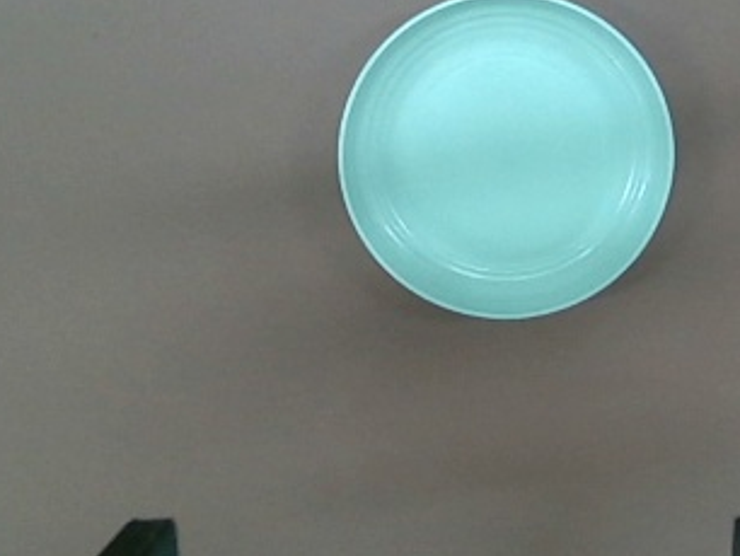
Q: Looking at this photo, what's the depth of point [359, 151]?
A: The range from the camera to point [359, 151] is 22 inches.
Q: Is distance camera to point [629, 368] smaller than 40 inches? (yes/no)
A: Yes
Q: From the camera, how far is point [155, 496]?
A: Point [155, 496] sits 26 inches from the camera.
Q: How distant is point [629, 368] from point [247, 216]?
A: The 3D distance between point [247, 216] and point [629, 368] comes to 10 inches.
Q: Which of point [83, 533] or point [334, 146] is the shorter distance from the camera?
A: Looking at point [83, 533] and point [334, 146], the camera sits closer to point [334, 146].
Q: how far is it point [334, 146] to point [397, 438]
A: The Euclidean distance from point [334, 146] to point [397, 438] measures 8 inches.
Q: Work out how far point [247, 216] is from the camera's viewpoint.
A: The estimated depth of point [247, 216] from the camera is 24 inches.
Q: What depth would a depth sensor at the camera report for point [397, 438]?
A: Along the camera's viewing axis, point [397, 438] is 25 inches out.
